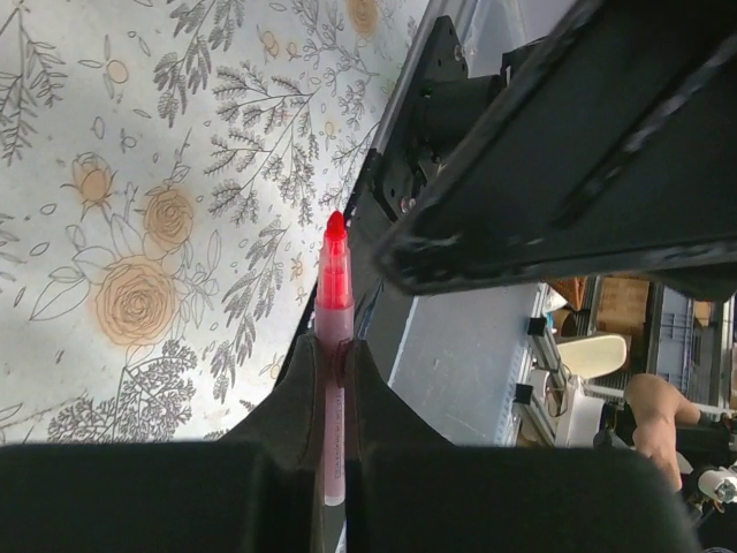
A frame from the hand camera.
### The point at (x=237, y=114) or the point at (x=469, y=220): which one is nearer the camera? Tell me briefly.
The point at (x=469, y=220), it seems.

### The point at (x=594, y=160) or the point at (x=438, y=370): which one is nearer the camera? Tell me briefly.
The point at (x=594, y=160), it seems.

### The point at (x=633, y=301) or the point at (x=693, y=126): which one is nearer the camera? Tell me briefly.
The point at (x=693, y=126), it seems.

### What's the camera's distance to the point at (x=721, y=222)? Tell me briefly.
91 millimeters.

### Estimate the distance that separates the point at (x=237, y=114) and the point at (x=594, y=160). Tell me briefly.
About 209 millimeters, straight-line.

### Find the real distance, not the image one, between the point at (x=633, y=301) and the point at (x=469, y=220). Tell me briefly.
Somewhere around 3805 millimeters.

